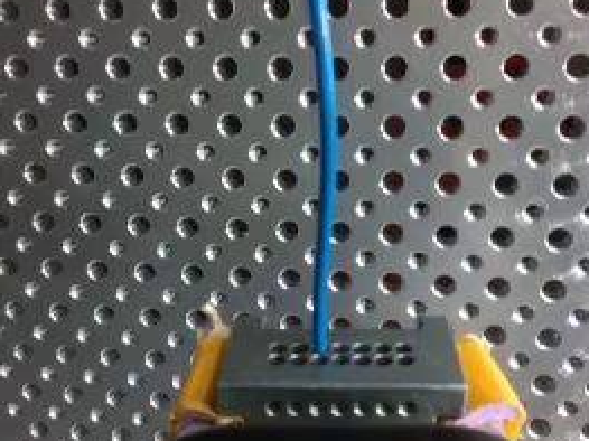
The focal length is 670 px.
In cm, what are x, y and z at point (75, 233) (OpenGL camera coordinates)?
(-8.8, -0.6, -27.8)

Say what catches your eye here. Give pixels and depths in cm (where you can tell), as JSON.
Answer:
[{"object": "perforated table", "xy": [581, 195], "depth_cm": 23.5}, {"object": "blue cable", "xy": [325, 173]}, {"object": "dark grey connector", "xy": [341, 379]}]

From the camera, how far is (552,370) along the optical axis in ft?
0.839

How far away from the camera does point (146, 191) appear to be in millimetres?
266

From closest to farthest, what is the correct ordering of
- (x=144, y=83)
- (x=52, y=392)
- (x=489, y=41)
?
(x=489, y=41), (x=144, y=83), (x=52, y=392)

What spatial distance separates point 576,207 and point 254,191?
11.8cm

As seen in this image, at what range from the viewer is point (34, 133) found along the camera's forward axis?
0.269 meters

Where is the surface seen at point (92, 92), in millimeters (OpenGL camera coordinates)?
(-75, 47, -261)

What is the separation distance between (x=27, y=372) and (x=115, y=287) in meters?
0.064

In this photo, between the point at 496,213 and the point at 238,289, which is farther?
the point at 238,289

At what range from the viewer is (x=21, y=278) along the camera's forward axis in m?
0.290

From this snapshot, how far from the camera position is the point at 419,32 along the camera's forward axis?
231 millimetres

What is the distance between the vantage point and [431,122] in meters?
0.237

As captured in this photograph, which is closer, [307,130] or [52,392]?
[307,130]

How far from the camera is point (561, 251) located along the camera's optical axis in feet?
0.794

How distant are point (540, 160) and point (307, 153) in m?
0.084

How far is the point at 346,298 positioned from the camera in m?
0.264

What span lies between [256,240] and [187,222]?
3.0 cm
